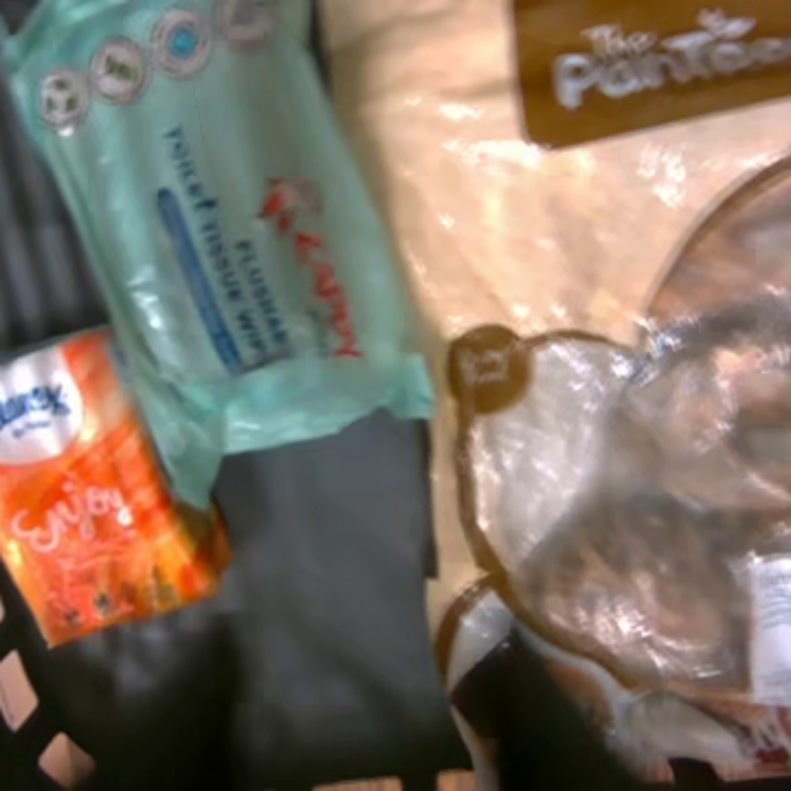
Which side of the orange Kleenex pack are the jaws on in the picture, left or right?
Right
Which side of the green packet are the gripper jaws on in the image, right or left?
Right
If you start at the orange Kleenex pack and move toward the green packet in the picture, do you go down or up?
Up
